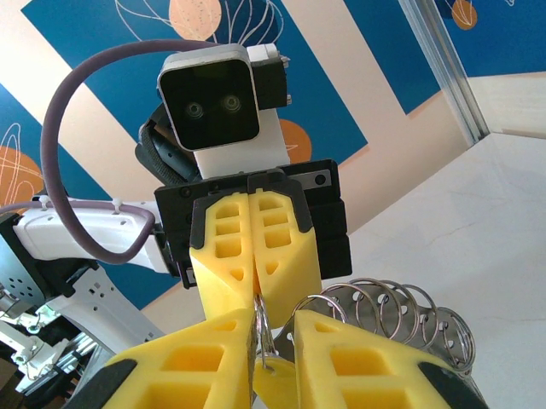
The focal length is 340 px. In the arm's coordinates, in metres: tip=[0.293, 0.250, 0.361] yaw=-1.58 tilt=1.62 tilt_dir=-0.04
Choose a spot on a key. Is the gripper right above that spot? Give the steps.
Key: pixel (275, 382)
Spot straight below the gripper: below the picture
Error right in the picture ≈ -0.014 m
Error up in the picture ≈ 0.002 m
Picture right, in the arm's axes = (cos(yaw), sin(yaw)) = (cos(-1.58), sin(-1.58)) = (-0.009, -1.000)
Picture up, in the arm's axes = (-sin(yaw), cos(yaw)) = (1.000, -0.009)
Move = error right · picture right + error up · picture up = -0.014 · (-0.009, -1.000) + 0.002 · (1.000, -0.009) = (0.002, 0.014) m
Target = tip + move = (0.293, 0.250) + (0.002, 0.014) = (0.295, 0.264) m
Length of the move = √(0.002² + 0.014²) = 0.014 m
Lined up (within 0.02 m)? 0.014 < 0.02, so yes
